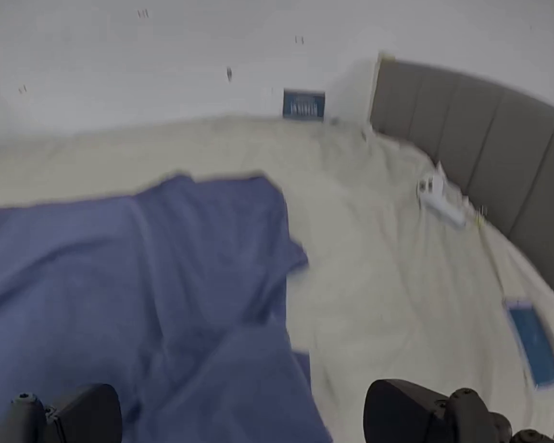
<question>Please compare the surface at (362, 58) and the surface at (122, 216) and say which is nearer to the camera. Answer in JSON.</question>
<answer>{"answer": "surface at (122, 216)"}</answer>
<question>Is the surface at (430, 279) less than 0.15m away from where the picture was taken? Answer in JSON.</question>
<answer>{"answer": false}</answer>
<question>Looking at this photo, is the surface at (44, 239) or the surface at (143, 371) farther from where the picture was taken? Answer in JSON.</question>
<answer>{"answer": "surface at (44, 239)"}</answer>
<question>Find the distance between the surface at (224, 306) and the camera. In m, please. Answer in JSON.</question>
<answer>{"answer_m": 0.303}</answer>
<question>depth from camera for the surface at (172, 193)
In m, please. Answer in JSON.</question>
<answer>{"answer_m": 0.448}</answer>
<question>What distance separates the surface at (122, 216) from the surface at (143, 371) in m? Answer in JSON.</question>
<answer>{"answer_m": 0.283}</answer>
<question>distance the surface at (44, 239) and the surface at (362, 58)
In m, please. Answer in JSON.</question>
<answer>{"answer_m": 1.260}</answer>
